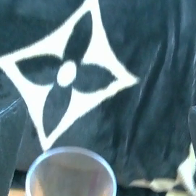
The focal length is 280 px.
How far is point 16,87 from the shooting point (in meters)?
0.29

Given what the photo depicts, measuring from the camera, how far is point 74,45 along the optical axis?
0.29 m

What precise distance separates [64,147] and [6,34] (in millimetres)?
133

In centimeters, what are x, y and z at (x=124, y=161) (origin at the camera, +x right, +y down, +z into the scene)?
(2.9, 7.1, 32.2)

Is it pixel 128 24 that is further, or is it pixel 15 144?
pixel 128 24

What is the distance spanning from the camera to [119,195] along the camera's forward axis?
15.05 inches

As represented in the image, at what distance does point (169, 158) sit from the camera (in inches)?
12.86

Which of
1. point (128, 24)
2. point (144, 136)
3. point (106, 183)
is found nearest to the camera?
point (106, 183)

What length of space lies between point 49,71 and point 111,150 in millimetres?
109

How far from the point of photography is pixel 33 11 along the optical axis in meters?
0.29

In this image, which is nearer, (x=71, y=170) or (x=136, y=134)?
(x=71, y=170)

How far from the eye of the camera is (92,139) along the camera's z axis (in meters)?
0.31

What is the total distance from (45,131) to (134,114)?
0.315 ft

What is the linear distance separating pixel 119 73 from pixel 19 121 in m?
0.16

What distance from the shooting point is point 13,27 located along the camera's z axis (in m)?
0.28

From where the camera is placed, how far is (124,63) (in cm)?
28.9

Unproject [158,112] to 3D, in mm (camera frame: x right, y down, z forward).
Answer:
(64, 15, 301)
